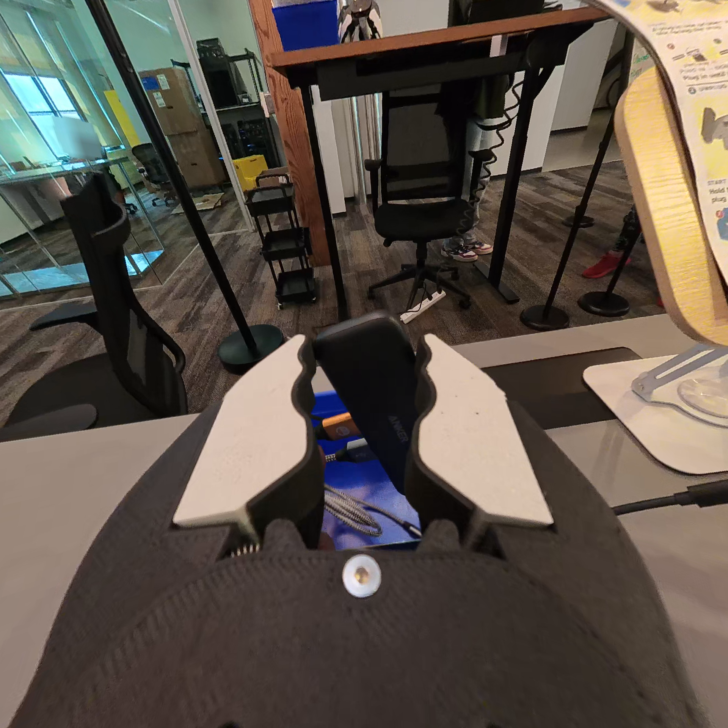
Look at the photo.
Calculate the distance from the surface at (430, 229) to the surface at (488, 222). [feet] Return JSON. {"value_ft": 6.2}
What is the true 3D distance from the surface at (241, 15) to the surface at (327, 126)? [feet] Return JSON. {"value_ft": 10.6}
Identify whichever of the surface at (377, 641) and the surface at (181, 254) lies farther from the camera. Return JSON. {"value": "surface at (181, 254)"}
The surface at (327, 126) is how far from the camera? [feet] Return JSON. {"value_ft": 10.0}
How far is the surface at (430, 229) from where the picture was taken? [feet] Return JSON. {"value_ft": 5.0}
